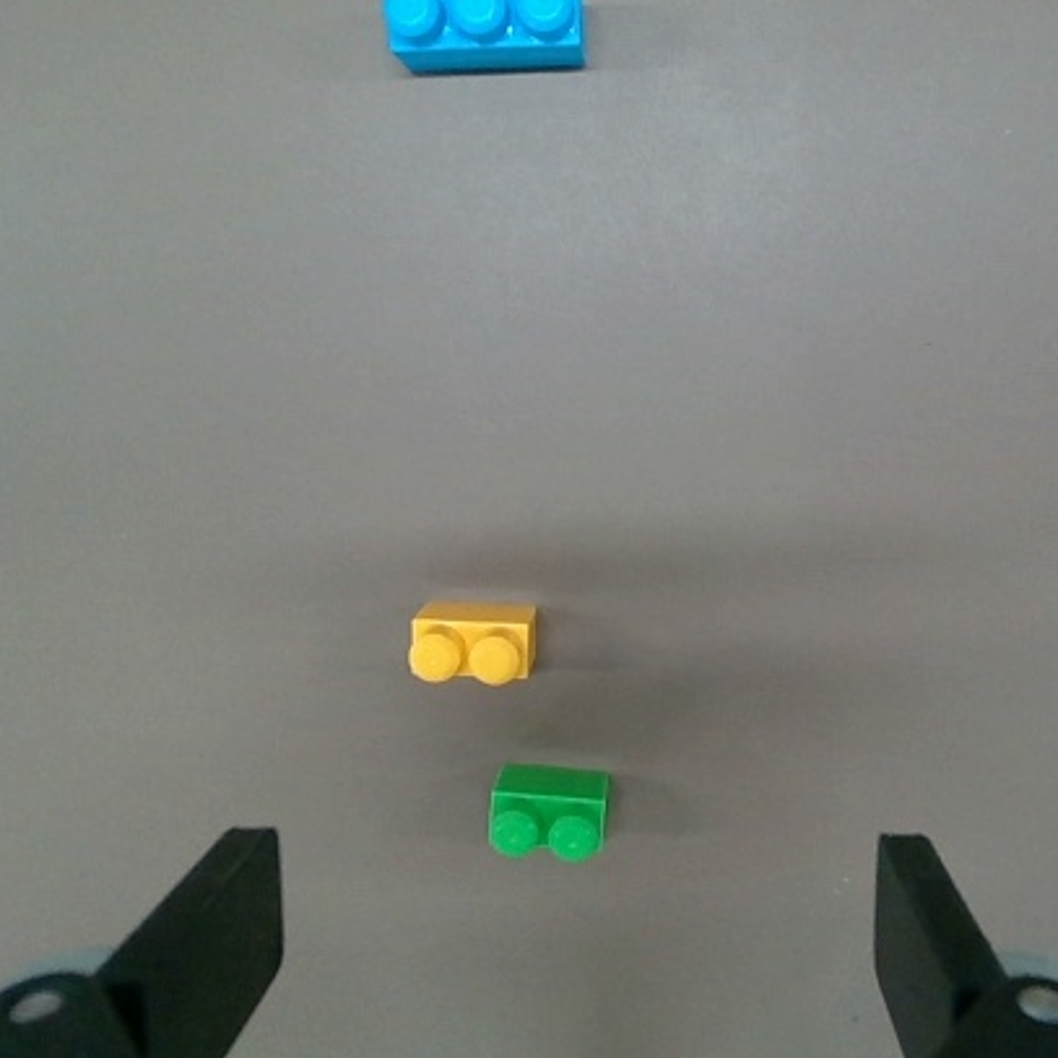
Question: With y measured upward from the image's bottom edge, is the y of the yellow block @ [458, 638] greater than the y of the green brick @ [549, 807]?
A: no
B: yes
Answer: B

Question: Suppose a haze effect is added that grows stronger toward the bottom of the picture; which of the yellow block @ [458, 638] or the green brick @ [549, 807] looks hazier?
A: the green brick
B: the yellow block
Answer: A

